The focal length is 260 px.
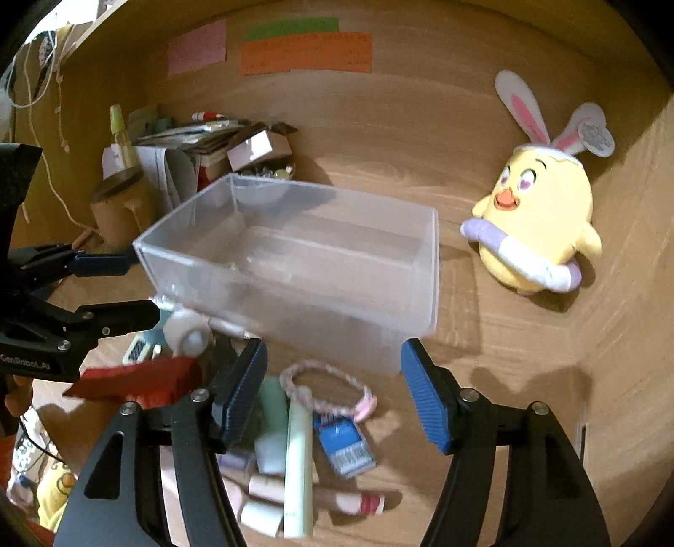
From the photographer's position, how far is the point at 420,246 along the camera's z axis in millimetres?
280

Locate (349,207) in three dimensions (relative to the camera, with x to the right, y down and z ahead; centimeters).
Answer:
(1.9, -7.9, 27.9)

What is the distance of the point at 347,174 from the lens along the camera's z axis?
382mm

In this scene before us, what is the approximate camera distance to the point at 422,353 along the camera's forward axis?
0.328 feet

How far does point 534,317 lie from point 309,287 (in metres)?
0.27

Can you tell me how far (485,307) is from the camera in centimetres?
24.9

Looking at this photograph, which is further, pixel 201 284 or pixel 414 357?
pixel 201 284

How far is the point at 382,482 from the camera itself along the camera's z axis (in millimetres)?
132

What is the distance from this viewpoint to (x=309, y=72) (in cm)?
28.7

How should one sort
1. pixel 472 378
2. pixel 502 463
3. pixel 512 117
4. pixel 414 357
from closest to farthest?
pixel 414 357 < pixel 502 463 < pixel 472 378 < pixel 512 117

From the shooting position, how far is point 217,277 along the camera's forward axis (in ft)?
0.58

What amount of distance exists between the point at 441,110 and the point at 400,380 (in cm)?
33.3

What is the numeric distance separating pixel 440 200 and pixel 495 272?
15.7 centimetres

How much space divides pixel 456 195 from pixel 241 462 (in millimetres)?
409

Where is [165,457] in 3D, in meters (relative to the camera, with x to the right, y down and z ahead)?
(-0.118, 0.127, 0.123)

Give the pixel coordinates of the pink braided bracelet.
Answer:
(326,389)

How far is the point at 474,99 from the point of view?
9.69 inches

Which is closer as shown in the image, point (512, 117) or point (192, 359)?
point (192, 359)
